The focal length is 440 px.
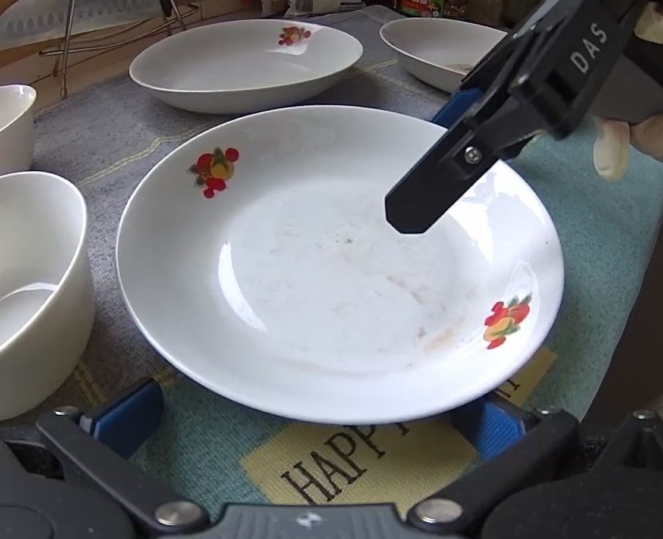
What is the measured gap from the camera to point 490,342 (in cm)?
14.8

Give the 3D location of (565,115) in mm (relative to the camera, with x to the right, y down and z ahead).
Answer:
(63, -41, 102)

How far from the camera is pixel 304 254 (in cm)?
19.3

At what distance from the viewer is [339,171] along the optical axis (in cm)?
22.9

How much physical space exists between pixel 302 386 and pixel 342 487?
3.5 cm

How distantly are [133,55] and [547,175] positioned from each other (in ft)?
1.379

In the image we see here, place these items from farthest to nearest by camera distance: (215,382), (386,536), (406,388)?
(406,388)
(215,382)
(386,536)

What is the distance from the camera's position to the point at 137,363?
0.156 metres

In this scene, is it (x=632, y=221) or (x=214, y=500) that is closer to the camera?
(x=214, y=500)

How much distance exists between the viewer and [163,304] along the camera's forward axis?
0.485ft

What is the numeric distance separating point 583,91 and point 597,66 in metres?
0.012

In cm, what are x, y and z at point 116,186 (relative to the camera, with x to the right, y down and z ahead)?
(-12.5, -4.9, 23.4)

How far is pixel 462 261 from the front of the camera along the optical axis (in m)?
0.190

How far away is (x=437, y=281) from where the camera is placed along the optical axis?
18.3 cm

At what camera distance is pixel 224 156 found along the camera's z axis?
8.42 inches

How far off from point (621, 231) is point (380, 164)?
0.151 meters

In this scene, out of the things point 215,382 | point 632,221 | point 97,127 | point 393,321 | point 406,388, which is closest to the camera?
point 215,382

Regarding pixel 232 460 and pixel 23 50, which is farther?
pixel 23 50

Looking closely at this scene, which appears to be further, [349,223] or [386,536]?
[349,223]

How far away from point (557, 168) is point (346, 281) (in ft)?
0.602

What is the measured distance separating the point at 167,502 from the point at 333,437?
0.282 feet

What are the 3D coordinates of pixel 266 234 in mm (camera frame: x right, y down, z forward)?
(-29, -16, 200)

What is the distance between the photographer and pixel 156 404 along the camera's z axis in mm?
130
